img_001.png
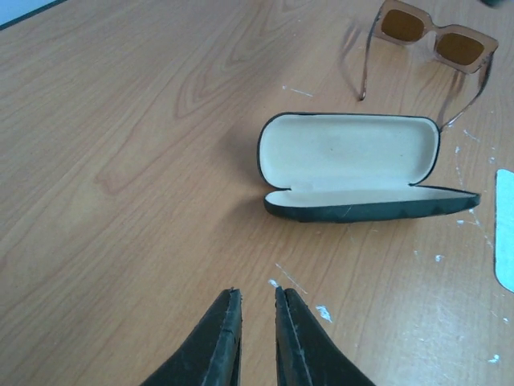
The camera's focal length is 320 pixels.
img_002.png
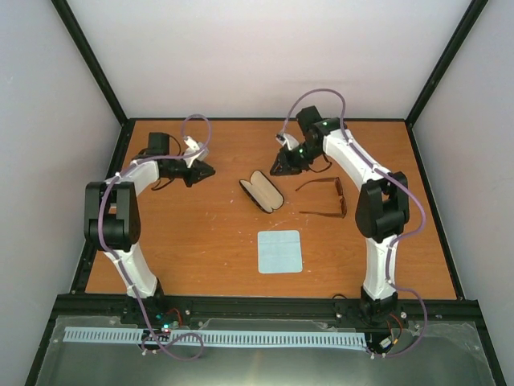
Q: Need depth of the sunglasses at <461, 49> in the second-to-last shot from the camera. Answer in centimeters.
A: 38.7
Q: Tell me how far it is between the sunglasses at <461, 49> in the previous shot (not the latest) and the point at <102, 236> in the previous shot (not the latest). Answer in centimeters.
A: 45.2
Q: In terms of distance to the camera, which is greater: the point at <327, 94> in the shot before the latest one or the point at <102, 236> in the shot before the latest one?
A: point at <327, 94> in the shot before the latest one
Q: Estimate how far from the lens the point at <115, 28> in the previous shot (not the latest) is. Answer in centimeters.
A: 33.3
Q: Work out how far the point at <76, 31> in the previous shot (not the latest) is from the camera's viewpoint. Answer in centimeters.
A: 32.1
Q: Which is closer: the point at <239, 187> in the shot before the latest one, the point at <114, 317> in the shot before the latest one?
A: point at <114, 317> in the shot before the latest one
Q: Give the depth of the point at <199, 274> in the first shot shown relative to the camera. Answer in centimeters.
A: 21.0
